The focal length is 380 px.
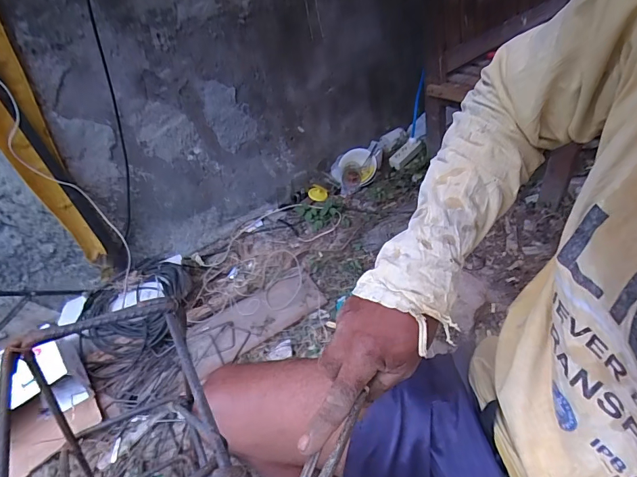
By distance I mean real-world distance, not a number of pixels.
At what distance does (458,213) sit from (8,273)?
127.0cm

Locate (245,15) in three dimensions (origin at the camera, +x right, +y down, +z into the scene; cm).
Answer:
(-23.1, -70.4, 119.9)

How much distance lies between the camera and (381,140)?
1679 mm

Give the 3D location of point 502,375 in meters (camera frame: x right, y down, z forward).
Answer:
(0.176, 0.132, 0.364)

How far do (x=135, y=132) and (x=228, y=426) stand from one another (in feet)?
3.172

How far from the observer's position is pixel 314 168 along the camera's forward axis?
1.552 m

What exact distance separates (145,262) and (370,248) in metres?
0.753

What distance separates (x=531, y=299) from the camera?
0.393 metres

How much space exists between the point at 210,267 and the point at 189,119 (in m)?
0.487

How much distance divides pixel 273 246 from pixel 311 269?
0.220m

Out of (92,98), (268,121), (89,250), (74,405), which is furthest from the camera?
(268,121)

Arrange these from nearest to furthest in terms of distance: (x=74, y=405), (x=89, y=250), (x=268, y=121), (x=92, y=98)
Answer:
(x=74, y=405)
(x=92, y=98)
(x=89, y=250)
(x=268, y=121)

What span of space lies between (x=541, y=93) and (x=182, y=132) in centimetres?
110.2

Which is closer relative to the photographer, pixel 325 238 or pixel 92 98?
pixel 92 98

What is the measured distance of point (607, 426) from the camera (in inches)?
10.56

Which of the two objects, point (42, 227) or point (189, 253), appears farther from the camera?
point (189, 253)

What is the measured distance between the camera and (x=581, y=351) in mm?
269

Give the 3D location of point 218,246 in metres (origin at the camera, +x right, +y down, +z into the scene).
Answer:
(-0.372, 0.029, 1.408)

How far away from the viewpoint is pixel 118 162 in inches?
44.82

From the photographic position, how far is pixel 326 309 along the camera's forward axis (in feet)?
3.583

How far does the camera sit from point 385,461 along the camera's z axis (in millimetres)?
436

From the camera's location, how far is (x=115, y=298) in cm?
113.8

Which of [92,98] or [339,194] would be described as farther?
[339,194]
